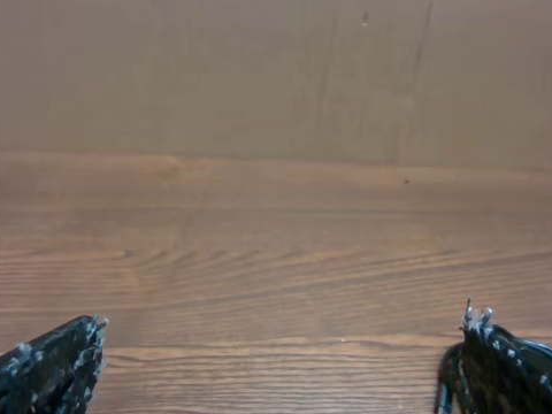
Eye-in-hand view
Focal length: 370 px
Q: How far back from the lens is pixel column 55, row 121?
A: 0.553 metres.
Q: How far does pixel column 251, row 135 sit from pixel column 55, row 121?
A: 0.287 metres.
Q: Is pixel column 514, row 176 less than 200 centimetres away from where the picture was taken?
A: Yes.
